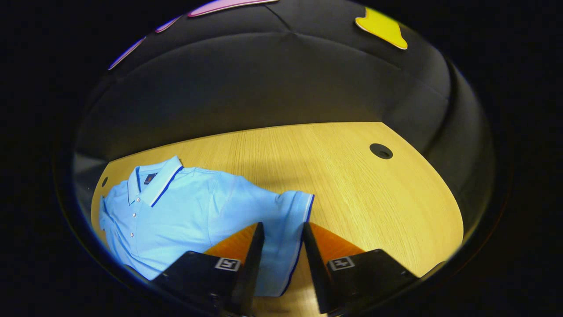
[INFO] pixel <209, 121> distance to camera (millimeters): 258
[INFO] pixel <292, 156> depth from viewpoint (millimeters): 233
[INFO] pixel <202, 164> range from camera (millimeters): 229
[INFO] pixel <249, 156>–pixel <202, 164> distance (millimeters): 90
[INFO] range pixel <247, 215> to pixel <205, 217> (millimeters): 60
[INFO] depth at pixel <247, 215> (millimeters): 160
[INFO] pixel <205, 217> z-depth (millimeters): 155
